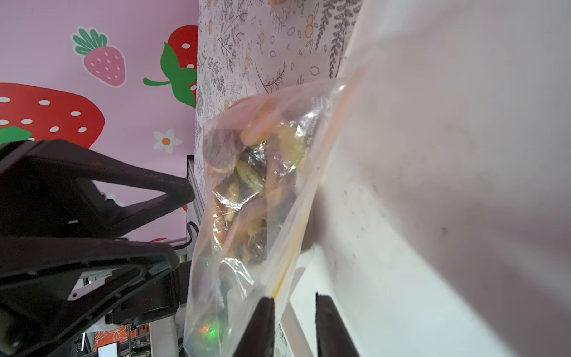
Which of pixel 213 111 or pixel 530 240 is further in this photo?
pixel 213 111

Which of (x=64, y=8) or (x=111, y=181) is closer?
(x=111, y=181)

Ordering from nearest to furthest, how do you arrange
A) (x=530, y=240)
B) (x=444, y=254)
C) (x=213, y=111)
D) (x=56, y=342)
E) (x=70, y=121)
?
(x=530, y=240)
(x=444, y=254)
(x=56, y=342)
(x=213, y=111)
(x=70, y=121)

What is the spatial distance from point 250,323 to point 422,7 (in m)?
0.127

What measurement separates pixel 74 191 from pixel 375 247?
0.524 ft

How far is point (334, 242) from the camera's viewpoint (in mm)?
154

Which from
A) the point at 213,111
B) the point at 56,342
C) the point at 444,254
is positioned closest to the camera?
the point at 444,254

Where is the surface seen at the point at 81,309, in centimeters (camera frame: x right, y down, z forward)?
(-10.1, 6.1, 12.4)

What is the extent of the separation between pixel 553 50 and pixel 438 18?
0.038m

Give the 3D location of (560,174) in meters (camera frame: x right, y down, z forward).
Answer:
(0.078, -0.001, 0.065)

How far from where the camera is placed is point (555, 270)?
2.68 inches

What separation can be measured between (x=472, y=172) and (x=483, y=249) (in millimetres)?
26

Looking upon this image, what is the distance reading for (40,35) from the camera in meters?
0.410

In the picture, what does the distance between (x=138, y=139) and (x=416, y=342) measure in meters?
0.625

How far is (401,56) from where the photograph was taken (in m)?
0.104

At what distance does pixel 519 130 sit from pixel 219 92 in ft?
1.149

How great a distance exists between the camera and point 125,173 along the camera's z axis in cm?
12.5

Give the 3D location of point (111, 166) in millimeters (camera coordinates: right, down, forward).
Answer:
(-87, -6, 124)

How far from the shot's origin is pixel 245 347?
2.74 inches

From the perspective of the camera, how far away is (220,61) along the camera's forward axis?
34.3cm

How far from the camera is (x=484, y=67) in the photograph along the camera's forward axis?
0.256ft

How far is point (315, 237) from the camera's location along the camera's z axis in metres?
0.171

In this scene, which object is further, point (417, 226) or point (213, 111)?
point (213, 111)
